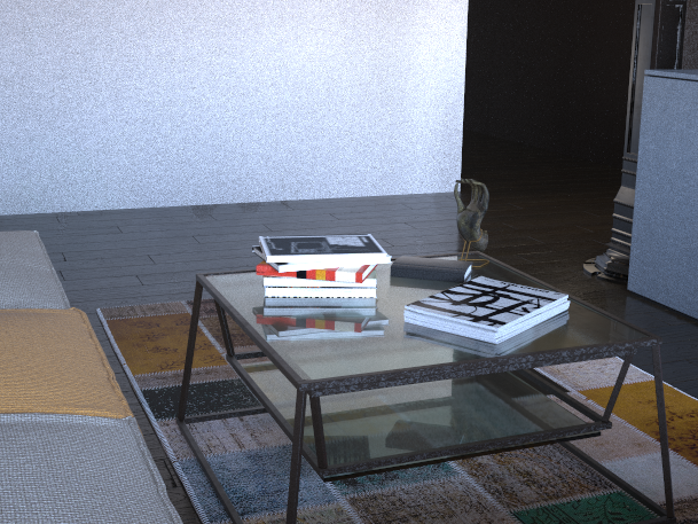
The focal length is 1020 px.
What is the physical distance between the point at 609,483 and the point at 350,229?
2691 millimetres

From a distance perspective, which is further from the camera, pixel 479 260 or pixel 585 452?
pixel 479 260

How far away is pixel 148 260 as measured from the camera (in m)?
4.18

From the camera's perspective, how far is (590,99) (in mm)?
7142

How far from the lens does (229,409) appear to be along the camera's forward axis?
2652mm

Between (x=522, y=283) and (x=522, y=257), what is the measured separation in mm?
1994

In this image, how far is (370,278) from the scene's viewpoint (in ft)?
7.35

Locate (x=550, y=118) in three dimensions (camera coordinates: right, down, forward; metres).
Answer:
(1.54, -1.09, 7.65)

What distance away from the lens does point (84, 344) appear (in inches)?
80.4

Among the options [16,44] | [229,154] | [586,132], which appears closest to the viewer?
[16,44]

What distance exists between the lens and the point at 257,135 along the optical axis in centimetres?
536

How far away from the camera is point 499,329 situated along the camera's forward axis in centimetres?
195

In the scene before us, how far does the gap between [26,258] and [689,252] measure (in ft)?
7.09

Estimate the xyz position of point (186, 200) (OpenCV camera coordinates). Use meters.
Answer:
(-0.84, -0.32, 5.30)

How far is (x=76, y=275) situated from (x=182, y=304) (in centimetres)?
61

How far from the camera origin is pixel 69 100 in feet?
16.3

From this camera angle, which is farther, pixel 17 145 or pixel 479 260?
pixel 17 145

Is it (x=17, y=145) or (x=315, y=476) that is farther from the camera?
(x=17, y=145)

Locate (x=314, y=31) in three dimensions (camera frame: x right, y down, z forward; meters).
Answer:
(-0.18, -1.22, 5.34)

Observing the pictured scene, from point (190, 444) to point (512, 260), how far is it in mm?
2215

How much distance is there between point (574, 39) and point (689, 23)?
3.90 feet

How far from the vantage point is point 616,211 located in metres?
4.11

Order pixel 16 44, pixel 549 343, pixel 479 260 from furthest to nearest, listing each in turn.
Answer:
1. pixel 16 44
2. pixel 479 260
3. pixel 549 343
